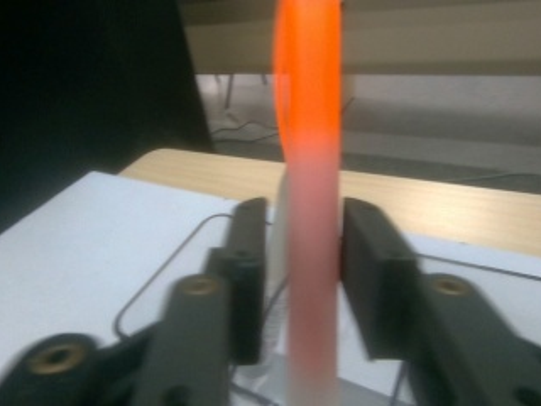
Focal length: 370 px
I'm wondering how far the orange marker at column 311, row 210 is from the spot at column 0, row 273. 33cm.
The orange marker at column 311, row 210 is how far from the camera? 9cm.
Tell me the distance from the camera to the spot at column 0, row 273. 31cm.
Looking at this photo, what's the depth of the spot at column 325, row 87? 9cm.
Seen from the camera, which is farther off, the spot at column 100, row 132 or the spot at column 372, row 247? The spot at column 100, row 132.
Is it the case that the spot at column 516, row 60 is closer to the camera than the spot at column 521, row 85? Yes.
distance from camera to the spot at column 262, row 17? 150cm.
